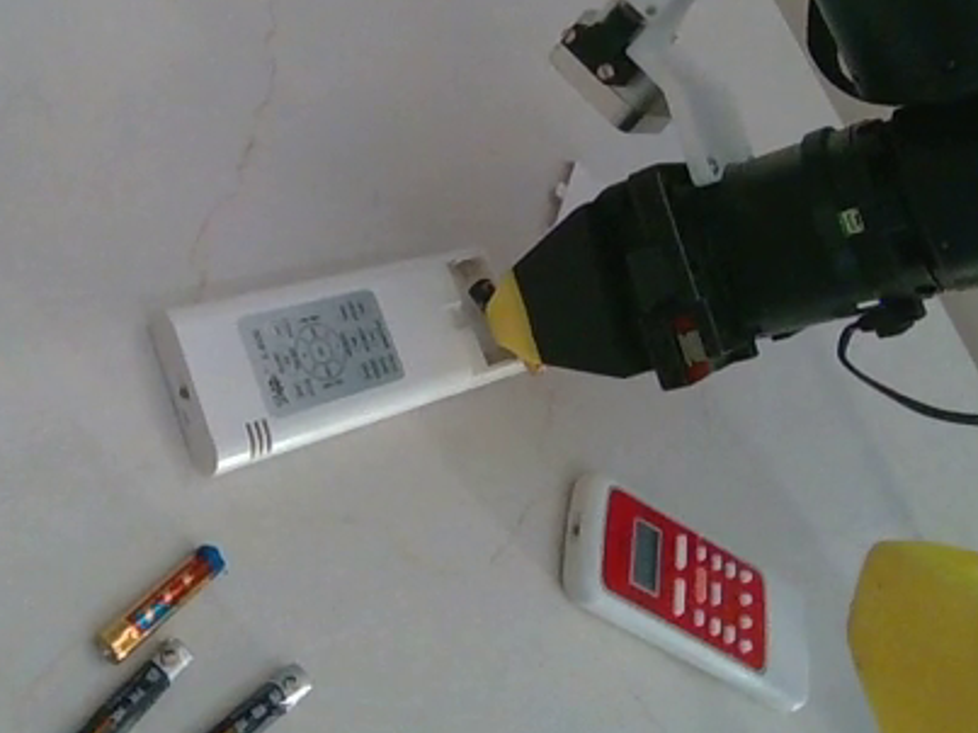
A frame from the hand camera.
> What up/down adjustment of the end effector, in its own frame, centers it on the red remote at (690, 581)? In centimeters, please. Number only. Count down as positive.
21.8
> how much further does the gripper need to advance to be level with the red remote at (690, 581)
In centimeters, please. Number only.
21.7
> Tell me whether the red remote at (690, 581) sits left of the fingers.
nope
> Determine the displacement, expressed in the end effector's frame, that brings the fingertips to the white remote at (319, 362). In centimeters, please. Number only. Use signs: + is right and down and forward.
-1.6, 10.7, 20.6
